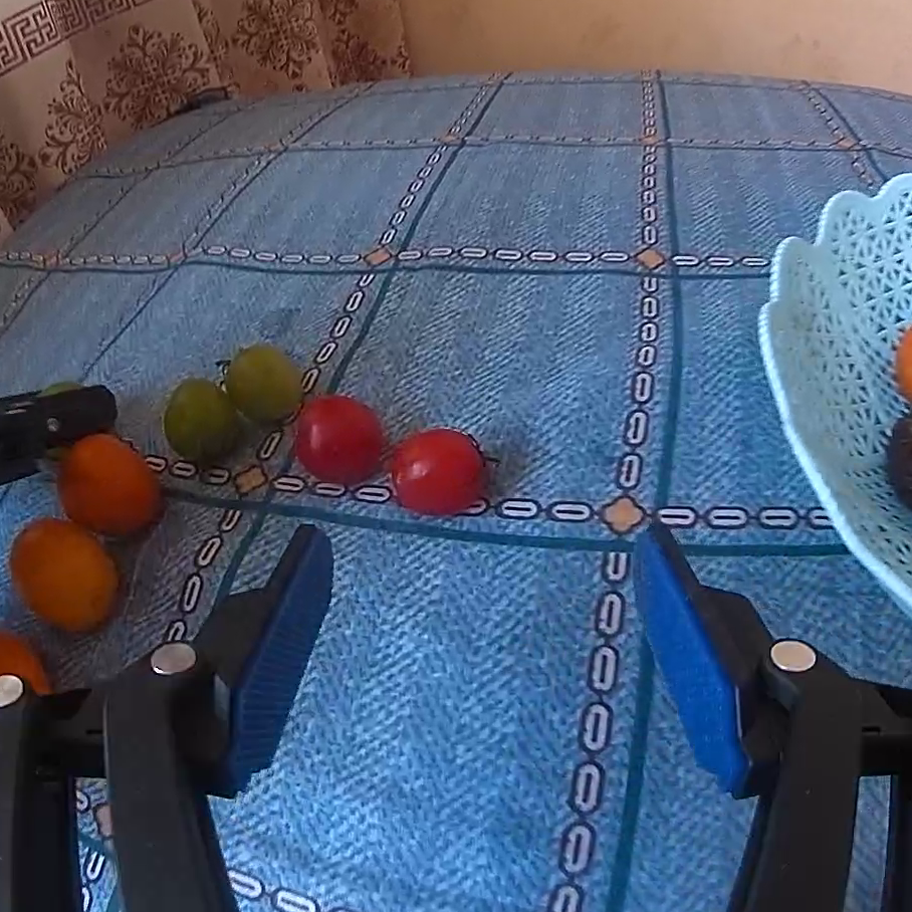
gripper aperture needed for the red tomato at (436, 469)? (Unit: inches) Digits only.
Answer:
1.1
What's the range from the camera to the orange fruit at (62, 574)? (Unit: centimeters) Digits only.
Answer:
15.7
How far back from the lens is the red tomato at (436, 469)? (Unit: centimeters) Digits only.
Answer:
17.7
